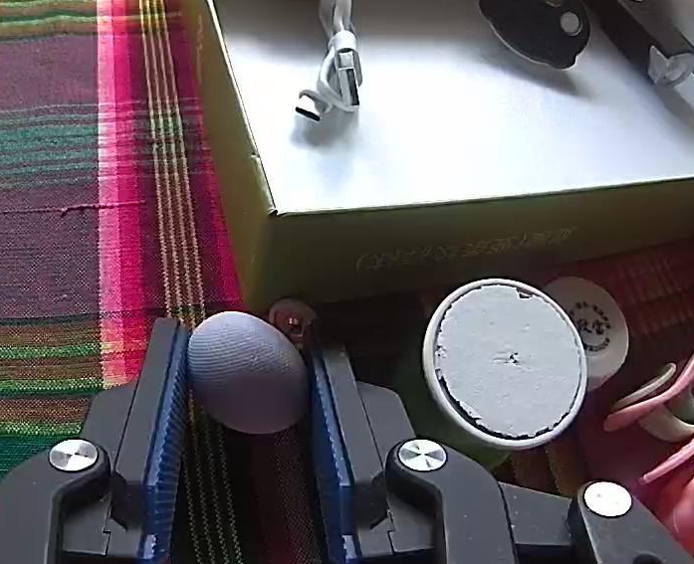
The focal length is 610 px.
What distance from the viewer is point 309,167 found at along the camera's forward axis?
0.163 metres

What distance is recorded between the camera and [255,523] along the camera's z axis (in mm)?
116

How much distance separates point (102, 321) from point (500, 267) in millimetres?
96

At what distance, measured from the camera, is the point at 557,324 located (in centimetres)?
11.8

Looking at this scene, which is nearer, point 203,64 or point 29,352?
point 29,352

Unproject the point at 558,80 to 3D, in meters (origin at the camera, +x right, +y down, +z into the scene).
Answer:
(0.084, -0.074, 0.218)

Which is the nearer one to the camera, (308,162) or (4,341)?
(4,341)

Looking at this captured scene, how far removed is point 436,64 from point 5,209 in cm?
14.8

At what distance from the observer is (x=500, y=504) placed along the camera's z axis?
0.077 m

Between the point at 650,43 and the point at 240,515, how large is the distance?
0.770ft

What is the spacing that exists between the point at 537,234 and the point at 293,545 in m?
0.088

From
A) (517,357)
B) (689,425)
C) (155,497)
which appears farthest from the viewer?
(689,425)

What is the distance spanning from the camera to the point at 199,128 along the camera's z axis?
16.5cm

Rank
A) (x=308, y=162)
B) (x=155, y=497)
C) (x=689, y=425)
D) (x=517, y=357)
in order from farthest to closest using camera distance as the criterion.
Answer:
(x=308, y=162)
(x=689, y=425)
(x=517, y=357)
(x=155, y=497)

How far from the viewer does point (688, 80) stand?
252 millimetres

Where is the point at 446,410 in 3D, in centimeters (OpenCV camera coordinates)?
(1.8, 2.3, 10.5)

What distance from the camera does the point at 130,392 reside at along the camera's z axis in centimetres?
9.5

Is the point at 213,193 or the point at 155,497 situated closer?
the point at 155,497

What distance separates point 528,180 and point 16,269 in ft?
0.484

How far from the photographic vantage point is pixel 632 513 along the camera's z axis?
7.3 cm

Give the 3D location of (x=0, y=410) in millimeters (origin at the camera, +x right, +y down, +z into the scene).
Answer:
(-71, 30, 112)

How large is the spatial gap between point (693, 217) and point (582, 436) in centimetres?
7.9

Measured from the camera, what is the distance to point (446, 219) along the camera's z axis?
124mm
